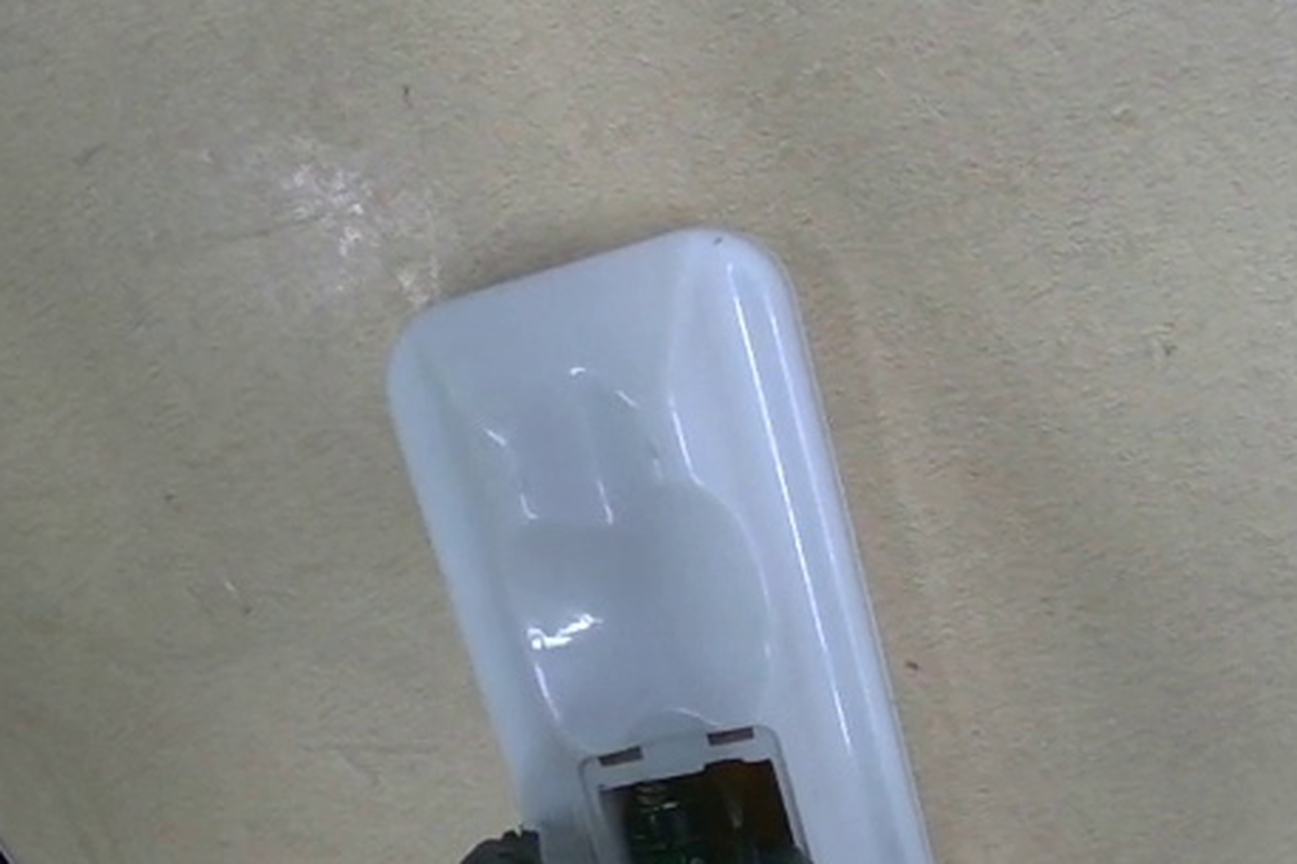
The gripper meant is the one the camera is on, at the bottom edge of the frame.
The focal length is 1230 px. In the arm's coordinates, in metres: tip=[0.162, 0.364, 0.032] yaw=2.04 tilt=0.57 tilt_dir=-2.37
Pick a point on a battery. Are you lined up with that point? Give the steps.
Battery: pixel (678, 828)
Spot straight below the gripper: (638, 829)
Offset right in the picture ≈ 0.005 m
Offset up in the picture ≈ 0.002 m
Picture right, in the arm's axes = (cos(yaw), sin(yaw)) = (cos(2.04), sin(2.04)) = (-0.452, 0.892)
Picture up, in the arm's axes = (-sin(yaw), cos(yaw)) = (-0.892, -0.452)
Move = offset right × picture right + offset up × picture up = 0.005 × (-0.452, 0.892) + 0.002 × (-0.892, -0.452) = (-0.004, 0.004) m
Goal = tip + move = (0.162, 0.364) + (-0.004, 0.004) = (0.158, 0.368) m
Distance to move = √((-0.004)² + 0.004²) = 0.006 m
Lined up (within 0.02 m)? 0.006 < 0.02, so yes
